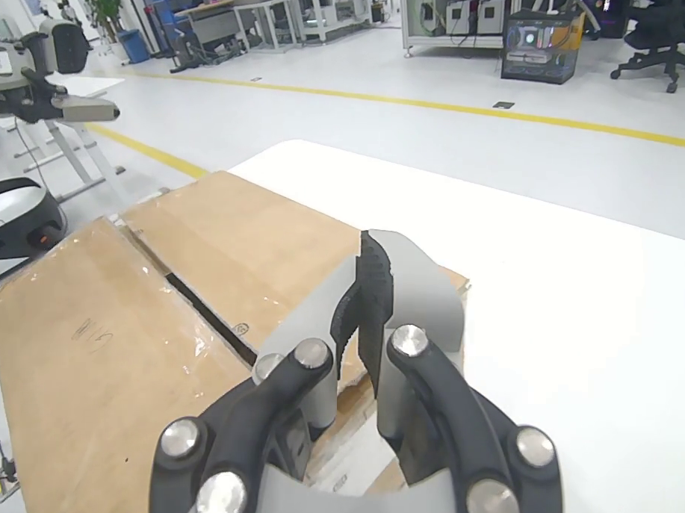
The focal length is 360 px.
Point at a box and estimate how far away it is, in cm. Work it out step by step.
Pixel: (539, 43)
Opposite edges: (502, 40), (579, 48)
Span in pixels = sqrt((579 - 502)^2 + (48 - 40)^2) = 77 px
Real span ≈ 54.0 cm
Distance = focal length * real span / span in pixels = 360 * 54.0 / 77 = 252.5 cm
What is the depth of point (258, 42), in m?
5.005
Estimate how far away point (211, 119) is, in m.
3.035
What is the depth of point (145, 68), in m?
5.102
